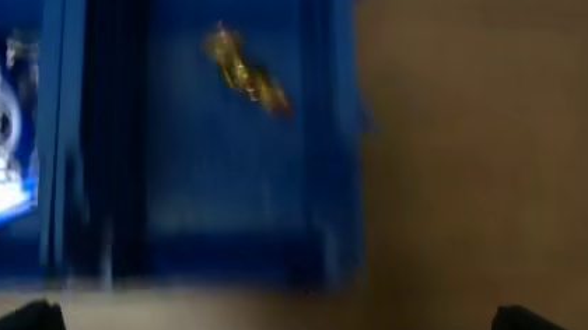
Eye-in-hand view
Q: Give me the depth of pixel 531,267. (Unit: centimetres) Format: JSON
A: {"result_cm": 24.0}
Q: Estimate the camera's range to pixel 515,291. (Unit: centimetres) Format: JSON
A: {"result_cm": 23.8}
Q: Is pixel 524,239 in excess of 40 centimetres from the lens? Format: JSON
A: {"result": false}
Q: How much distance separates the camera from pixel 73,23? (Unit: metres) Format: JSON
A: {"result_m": 0.150}
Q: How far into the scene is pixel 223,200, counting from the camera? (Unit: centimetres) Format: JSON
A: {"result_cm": 22.4}
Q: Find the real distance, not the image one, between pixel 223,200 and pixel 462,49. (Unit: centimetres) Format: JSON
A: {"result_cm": 15.5}
